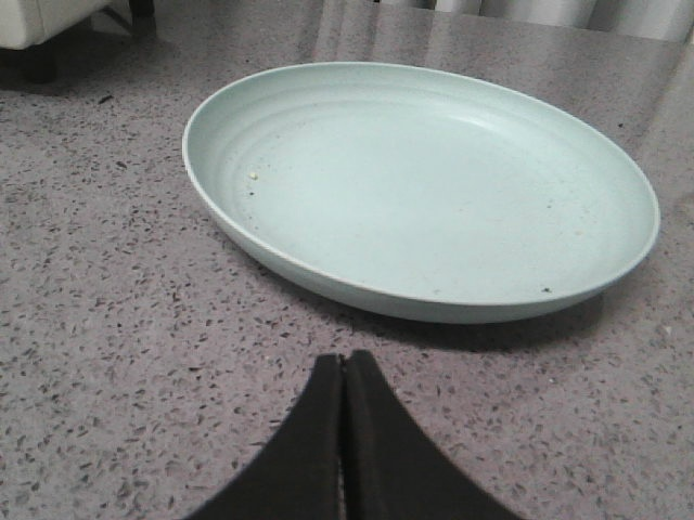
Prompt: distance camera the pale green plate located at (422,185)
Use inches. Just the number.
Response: 10.2

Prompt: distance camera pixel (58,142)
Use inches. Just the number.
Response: 10.2

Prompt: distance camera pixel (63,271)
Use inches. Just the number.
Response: 7.5

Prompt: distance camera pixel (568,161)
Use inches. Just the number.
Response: 10.7

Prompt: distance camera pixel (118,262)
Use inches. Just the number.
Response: 7.8

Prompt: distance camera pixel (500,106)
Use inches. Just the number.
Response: 11.9

